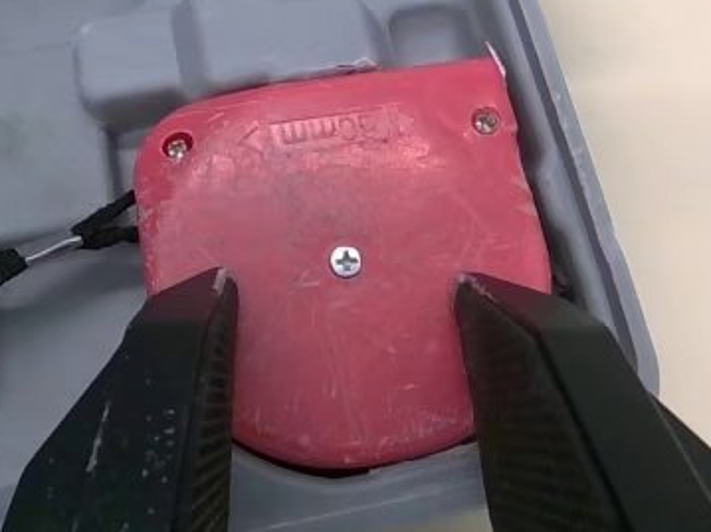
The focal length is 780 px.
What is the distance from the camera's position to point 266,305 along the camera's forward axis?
103mm

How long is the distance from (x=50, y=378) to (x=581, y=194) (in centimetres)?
8.1

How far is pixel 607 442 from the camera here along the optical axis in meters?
0.066

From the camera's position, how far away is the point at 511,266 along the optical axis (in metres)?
0.107

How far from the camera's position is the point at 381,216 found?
0.350 feet

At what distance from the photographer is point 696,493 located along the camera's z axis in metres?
0.064

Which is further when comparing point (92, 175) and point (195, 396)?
point (92, 175)

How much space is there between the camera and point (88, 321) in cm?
11.1

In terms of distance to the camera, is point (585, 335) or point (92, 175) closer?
point (585, 335)

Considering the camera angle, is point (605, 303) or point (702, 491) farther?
point (605, 303)

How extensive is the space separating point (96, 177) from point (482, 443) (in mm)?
69

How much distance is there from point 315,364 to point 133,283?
3.2 centimetres

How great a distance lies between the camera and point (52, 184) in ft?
0.379

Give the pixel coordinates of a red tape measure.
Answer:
(335, 262)

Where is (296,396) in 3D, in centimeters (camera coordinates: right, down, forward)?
(-0.8, 1.7, 10.0)

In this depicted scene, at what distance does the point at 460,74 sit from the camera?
0.376 ft

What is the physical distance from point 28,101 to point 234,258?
1.81 inches

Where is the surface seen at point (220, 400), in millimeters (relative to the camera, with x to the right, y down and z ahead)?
(-14, 14, 82)
